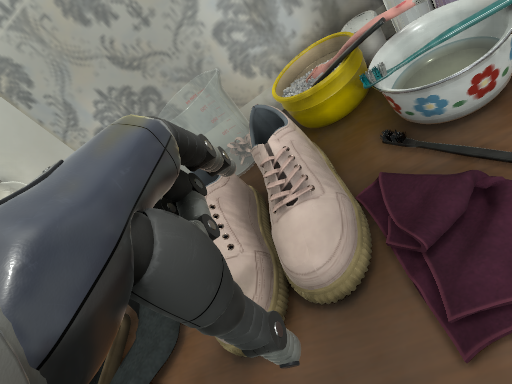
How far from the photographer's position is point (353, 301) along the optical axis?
290mm

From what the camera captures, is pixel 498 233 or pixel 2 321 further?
pixel 498 233

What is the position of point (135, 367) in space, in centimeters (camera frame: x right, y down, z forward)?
(-14.1, 20.5, 38.4)

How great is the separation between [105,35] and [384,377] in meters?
0.572

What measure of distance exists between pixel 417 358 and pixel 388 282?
0.205ft

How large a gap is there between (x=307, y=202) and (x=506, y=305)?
0.164 m

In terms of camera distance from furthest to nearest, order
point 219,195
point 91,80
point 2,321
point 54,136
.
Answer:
1. point 54,136
2. point 91,80
3. point 219,195
4. point 2,321

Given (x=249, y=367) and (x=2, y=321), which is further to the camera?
(x=249, y=367)

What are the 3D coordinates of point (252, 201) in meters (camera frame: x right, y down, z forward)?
(-0.005, 0.012, 0.425)

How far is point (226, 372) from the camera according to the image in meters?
0.327

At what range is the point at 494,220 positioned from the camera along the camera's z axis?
0.787ft

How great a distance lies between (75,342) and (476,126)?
37.2cm

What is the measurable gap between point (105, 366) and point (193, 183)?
369mm

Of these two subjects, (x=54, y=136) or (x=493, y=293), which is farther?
(x=54, y=136)

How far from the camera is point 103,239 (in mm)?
80

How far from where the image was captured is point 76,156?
10.2 centimetres

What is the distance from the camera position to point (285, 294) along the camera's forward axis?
0.330 m

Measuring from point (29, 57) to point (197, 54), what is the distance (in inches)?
10.63

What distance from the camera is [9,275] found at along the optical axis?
6.4 centimetres

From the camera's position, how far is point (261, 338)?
0.135m

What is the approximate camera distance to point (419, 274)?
0.852ft

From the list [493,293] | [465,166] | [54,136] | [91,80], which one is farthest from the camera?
[54,136]

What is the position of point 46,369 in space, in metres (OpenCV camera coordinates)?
(-0.040, 0.034, 0.063)
